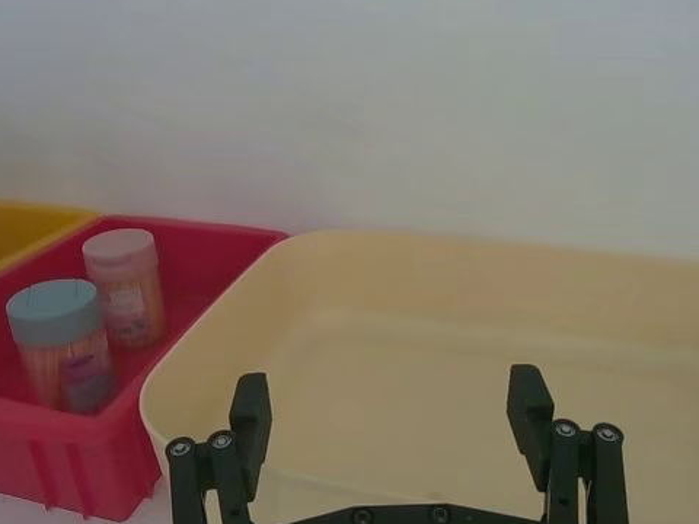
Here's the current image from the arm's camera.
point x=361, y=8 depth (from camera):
38.7 cm
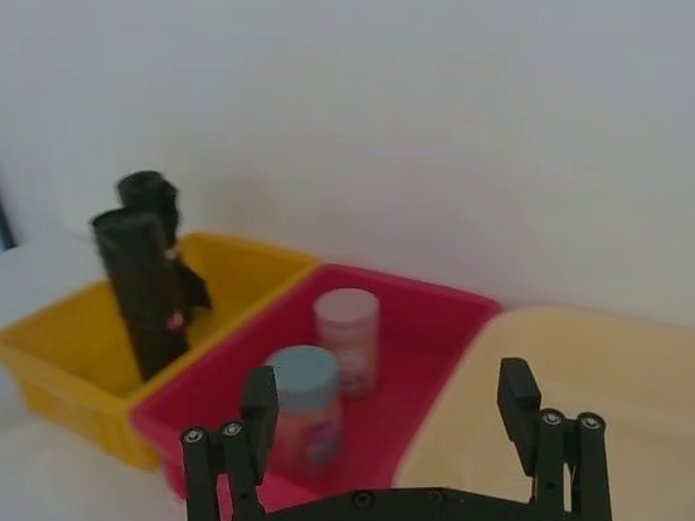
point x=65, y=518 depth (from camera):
36.9 cm
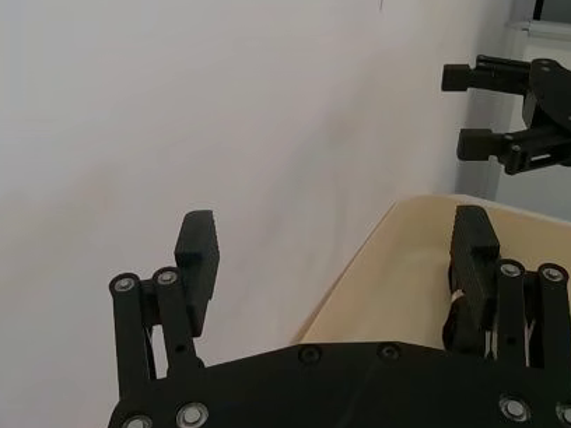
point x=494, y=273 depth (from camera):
15.1 cm
